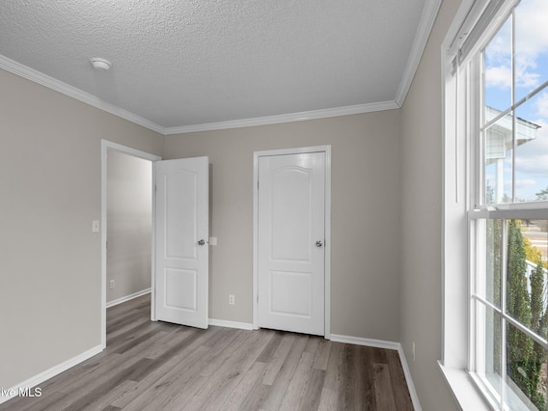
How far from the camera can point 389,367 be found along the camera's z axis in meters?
2.58

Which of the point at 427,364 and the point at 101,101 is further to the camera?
the point at 101,101

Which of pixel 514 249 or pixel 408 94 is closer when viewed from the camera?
pixel 514 249

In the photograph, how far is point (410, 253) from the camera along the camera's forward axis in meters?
2.31

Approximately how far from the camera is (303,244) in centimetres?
324

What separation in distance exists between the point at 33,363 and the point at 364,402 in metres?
2.56

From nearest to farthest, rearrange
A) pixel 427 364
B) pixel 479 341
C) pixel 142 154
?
pixel 479 341 → pixel 427 364 → pixel 142 154

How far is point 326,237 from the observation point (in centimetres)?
315

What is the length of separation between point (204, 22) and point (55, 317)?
2.60 metres

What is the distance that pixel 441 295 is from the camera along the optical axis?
1402 mm

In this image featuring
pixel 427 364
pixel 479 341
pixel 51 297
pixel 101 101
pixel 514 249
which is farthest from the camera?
pixel 101 101

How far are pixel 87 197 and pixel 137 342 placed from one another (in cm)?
160

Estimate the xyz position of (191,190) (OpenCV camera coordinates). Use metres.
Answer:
(-1.01, -0.18, 3.42)

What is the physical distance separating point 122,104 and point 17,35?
1.16 m

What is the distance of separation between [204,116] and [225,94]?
2.30ft

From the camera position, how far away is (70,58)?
2021mm

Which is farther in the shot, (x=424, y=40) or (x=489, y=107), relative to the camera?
(x=424, y=40)

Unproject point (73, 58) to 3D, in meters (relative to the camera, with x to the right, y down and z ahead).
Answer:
(-1.47, -1.08, 2.02)

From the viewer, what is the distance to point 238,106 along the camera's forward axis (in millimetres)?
3012

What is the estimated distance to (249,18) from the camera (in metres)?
1.67

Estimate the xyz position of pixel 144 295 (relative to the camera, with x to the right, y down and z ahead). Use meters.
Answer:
(-2.14, 1.48, 4.61)

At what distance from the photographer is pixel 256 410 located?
1.98m

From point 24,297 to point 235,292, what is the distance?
79.0 inches
